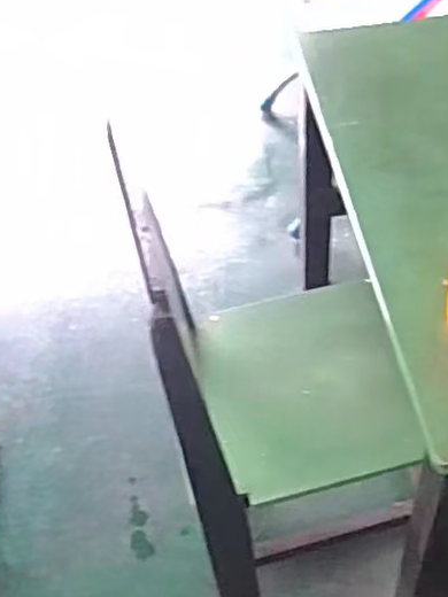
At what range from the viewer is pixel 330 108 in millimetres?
1085

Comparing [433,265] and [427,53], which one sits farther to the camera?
[427,53]

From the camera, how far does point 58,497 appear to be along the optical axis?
4.562ft

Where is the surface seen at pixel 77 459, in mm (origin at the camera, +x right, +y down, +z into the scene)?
(-271, 300, 1423)

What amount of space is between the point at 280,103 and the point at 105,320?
0.780 meters

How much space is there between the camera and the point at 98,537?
4.412 ft

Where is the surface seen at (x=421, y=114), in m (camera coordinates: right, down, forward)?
(0.280, -0.262, 1.062)

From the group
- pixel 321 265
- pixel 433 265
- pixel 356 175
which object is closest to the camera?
pixel 433 265

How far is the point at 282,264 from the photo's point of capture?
1.666 metres

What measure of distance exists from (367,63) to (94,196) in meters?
1.122

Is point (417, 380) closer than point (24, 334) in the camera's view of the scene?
Yes

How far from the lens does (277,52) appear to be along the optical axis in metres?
2.040

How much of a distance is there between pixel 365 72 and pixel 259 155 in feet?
3.390

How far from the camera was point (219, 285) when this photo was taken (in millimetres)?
1674

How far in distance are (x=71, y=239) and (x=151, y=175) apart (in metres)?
0.285

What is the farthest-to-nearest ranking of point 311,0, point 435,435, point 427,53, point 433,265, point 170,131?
1. point 170,131
2. point 311,0
3. point 427,53
4. point 433,265
5. point 435,435

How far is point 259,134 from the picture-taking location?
2.123 metres

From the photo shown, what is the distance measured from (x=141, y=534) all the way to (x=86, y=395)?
31.3 cm

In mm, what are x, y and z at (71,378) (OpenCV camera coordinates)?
(-307, 161, 1549)

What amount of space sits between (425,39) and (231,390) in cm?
61.4

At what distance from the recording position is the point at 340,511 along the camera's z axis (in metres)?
1.213

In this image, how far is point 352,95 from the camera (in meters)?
1.086

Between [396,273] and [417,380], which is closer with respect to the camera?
[417,380]
